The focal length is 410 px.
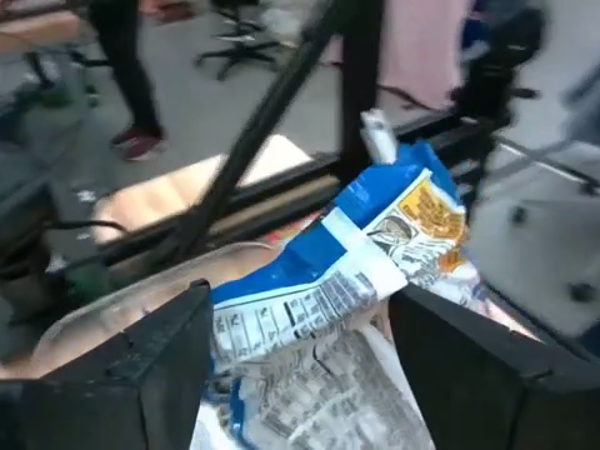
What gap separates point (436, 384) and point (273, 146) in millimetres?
443

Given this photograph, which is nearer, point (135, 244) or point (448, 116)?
point (135, 244)

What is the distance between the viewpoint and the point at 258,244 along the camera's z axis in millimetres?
376

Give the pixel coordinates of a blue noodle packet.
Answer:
[385,238]

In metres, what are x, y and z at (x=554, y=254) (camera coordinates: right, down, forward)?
(0.898, 0.105, 1.511)

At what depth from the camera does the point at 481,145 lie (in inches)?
22.58

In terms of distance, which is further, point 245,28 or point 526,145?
point 245,28

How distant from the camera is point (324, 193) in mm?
437

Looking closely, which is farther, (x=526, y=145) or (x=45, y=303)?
(x=526, y=145)

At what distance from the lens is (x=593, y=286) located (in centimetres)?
139.4

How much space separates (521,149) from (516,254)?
29.72 inches

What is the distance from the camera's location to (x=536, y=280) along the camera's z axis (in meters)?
1.420

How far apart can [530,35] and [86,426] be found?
602mm

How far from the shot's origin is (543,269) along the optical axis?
57.25 inches

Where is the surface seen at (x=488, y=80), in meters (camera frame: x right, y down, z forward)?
(0.253, -0.196, 0.572)

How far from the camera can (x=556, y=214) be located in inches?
66.17

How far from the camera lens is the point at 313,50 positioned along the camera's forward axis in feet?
1.141

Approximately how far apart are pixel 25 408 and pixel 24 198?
0.282 meters
